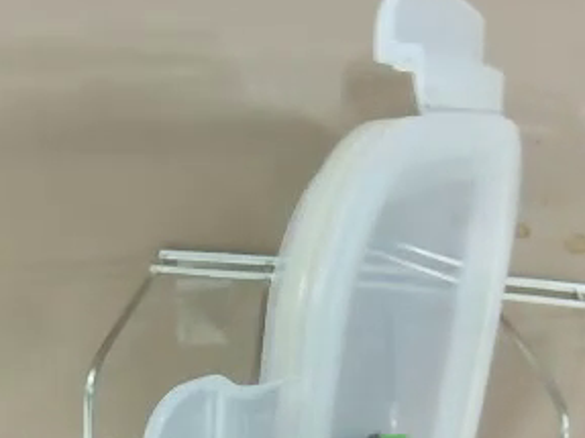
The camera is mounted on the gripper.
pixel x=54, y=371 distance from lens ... 0.261 meters.
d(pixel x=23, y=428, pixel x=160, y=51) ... 0.150 meters.
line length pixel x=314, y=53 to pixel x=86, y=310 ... 0.120 meters.
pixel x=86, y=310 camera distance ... 0.258 meters.
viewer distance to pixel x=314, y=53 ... 0.244 meters.
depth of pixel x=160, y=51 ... 0.244 meters.
